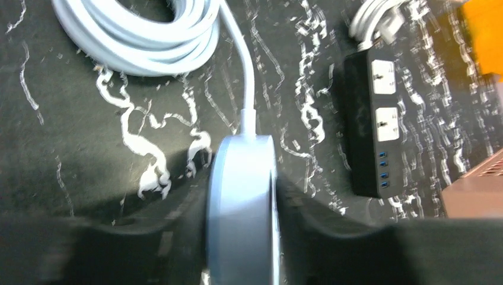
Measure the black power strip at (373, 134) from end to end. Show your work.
Real span ≈ 15.1 cm
Opposite edges: (367, 50), (378, 197)
Span in the image = sqrt((378 - 367)^2 + (197 - 50)^2) = 147 px
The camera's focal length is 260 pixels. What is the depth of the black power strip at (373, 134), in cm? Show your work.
Depth = focal length * real span / span in the image = 260 * 15.1 / 147 = 26.7 cm
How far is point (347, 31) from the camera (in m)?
0.324
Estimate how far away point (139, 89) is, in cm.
19.2
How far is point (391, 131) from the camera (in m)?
0.272
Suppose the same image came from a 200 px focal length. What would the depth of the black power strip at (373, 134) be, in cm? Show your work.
Depth = focal length * real span / span in the image = 200 * 15.1 / 147 = 20.5 cm
